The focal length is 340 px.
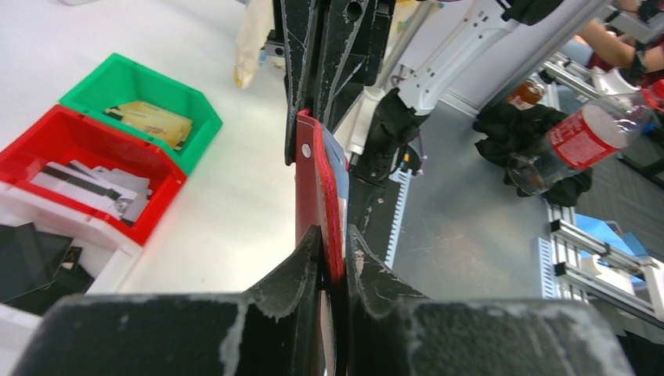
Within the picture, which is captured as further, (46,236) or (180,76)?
(180,76)

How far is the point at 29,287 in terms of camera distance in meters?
0.386

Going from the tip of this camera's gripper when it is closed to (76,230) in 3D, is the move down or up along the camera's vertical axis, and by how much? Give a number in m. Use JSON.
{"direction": "down", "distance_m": 0.032}

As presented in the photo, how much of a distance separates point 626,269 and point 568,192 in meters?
0.230

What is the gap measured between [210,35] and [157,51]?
0.379 ft

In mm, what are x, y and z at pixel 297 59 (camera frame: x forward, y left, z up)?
(171, 20, 65)

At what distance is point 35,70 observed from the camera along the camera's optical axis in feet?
1.727

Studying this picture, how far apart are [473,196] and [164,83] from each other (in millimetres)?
642

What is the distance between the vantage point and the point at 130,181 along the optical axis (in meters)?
0.487

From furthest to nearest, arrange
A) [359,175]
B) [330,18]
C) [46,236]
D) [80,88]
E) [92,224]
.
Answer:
[359,175] > [80,88] > [46,236] > [92,224] > [330,18]

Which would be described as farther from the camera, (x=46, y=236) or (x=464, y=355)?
(x=46, y=236)

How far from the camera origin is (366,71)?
215mm

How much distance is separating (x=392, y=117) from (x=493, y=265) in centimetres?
36.1

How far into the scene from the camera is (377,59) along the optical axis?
210 mm

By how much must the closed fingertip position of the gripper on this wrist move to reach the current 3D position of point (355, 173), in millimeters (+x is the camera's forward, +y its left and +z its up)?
(506, -36, 49)

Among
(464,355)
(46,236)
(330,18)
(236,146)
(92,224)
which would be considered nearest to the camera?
(464,355)

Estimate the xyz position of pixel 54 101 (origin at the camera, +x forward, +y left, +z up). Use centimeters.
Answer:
(51.3, 43.3, 13.4)

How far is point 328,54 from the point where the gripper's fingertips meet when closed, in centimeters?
8.7

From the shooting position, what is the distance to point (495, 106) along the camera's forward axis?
33.55 inches

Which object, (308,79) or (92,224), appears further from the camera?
(92,224)

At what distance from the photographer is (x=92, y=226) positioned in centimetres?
38.7

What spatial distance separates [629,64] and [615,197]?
1.887m

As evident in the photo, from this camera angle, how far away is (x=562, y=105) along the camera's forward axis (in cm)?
115.0

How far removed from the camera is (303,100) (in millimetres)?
173

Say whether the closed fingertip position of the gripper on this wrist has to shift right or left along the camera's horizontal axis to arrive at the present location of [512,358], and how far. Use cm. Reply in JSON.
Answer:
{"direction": "right", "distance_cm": 1.8}

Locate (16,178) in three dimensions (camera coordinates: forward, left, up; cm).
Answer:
(38.0, 36.4, 1.2)

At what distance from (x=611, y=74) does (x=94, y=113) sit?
1.587m
